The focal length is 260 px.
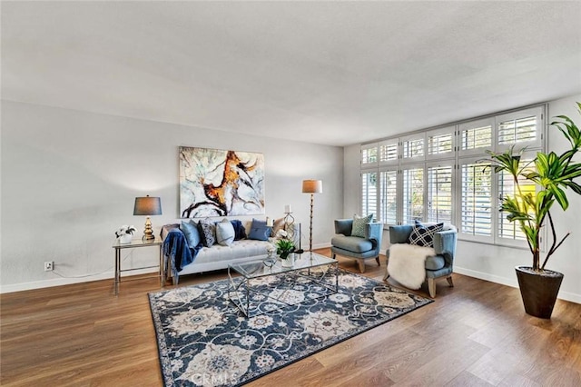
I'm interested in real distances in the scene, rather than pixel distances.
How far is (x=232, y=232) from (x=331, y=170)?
302cm

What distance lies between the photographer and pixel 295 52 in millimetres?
2191

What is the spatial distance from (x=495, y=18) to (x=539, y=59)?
3.19ft

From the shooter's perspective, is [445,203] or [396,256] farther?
[445,203]

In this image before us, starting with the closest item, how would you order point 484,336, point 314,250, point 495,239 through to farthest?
point 484,336 → point 495,239 → point 314,250

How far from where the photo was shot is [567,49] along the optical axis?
2141mm

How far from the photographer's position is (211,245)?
4156 millimetres

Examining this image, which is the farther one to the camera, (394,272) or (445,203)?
(445,203)

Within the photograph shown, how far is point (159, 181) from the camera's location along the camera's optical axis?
4.32 metres

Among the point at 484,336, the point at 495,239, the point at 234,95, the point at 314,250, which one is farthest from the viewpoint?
the point at 314,250

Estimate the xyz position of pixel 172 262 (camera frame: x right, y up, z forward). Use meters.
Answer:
(-1.64, -0.96, 3.63)

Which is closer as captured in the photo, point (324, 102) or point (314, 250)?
point (324, 102)

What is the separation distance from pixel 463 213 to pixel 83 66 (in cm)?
525

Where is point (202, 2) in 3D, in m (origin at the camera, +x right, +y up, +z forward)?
(-0.55, 1.20, 1.63)

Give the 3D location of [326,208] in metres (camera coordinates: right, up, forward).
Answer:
(0.86, -0.36, 6.26)

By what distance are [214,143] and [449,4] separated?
13.0 ft

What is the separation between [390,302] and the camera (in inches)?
120

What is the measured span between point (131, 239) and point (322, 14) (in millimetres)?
3608

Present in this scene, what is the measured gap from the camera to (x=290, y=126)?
15.0ft

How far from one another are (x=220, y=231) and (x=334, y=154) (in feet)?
11.3

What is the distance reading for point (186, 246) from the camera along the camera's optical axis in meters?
3.68

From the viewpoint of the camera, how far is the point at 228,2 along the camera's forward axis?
1629mm

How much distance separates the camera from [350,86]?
9.50 feet
